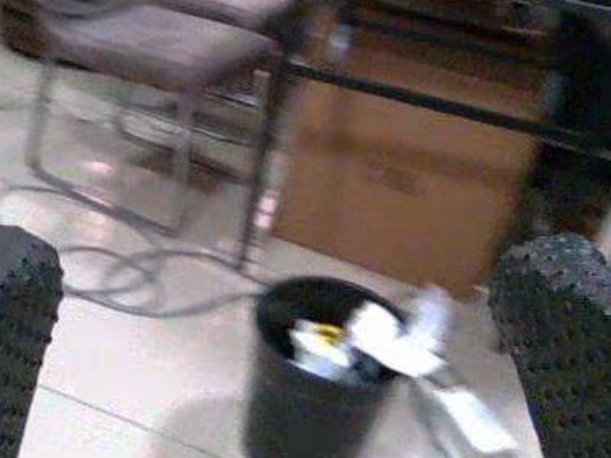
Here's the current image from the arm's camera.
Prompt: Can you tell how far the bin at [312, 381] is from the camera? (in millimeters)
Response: 891 millimeters

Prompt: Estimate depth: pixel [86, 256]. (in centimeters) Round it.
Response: 140 centimeters

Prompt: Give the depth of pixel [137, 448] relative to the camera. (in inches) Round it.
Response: 40 inches

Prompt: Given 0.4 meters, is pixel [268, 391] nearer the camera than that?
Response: no

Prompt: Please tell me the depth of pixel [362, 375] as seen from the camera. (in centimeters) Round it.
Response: 96 centimeters

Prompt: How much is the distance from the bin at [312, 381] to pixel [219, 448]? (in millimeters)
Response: 264 millimeters

